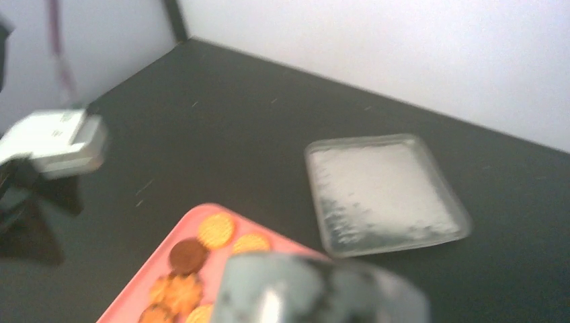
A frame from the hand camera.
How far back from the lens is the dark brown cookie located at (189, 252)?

14 inches

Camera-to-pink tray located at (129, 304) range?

13 inches

